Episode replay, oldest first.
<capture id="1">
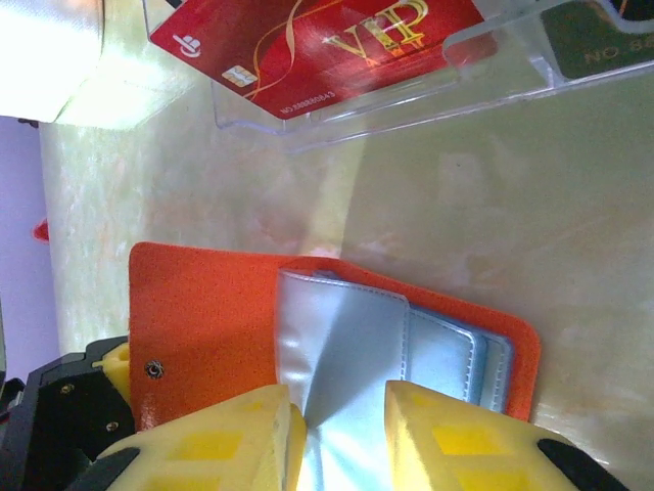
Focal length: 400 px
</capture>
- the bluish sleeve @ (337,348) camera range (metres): 0.13
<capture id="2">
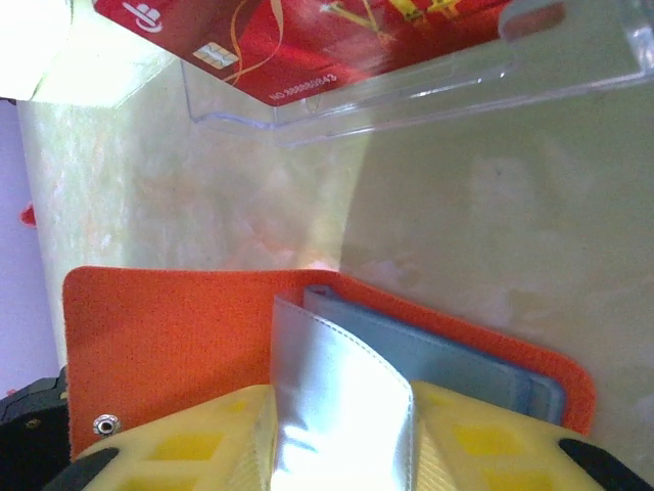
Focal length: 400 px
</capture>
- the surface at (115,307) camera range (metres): 0.11
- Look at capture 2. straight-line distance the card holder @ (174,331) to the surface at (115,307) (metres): 0.02
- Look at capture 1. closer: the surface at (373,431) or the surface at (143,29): surface at (373,431)
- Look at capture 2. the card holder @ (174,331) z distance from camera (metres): 0.12
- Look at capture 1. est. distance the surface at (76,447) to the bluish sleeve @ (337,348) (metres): 0.11
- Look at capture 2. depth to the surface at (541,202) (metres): 0.08
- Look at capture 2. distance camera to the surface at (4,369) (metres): 0.55
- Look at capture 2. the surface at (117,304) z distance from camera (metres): 0.11
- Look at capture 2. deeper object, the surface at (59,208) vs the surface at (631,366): surface at (59,208)
